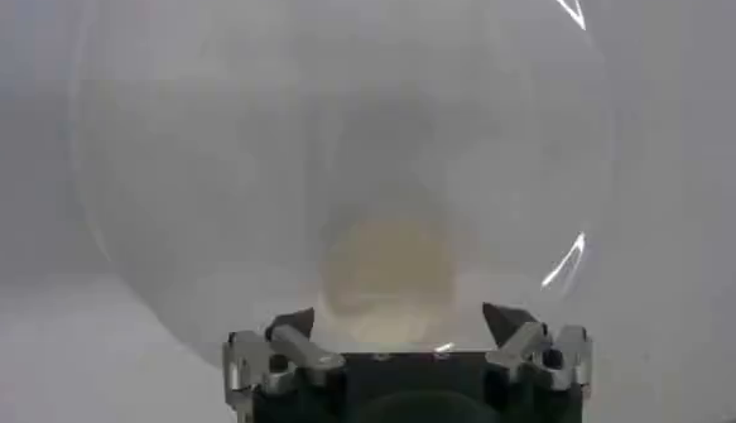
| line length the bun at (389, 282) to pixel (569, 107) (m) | 0.167 |
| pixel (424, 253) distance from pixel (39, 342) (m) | 0.211 |
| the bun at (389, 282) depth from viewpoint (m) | 0.252 |
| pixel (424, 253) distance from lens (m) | 0.258 |
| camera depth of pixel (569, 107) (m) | 0.271 |
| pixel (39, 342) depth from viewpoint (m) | 0.211 |
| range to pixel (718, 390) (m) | 0.334 |
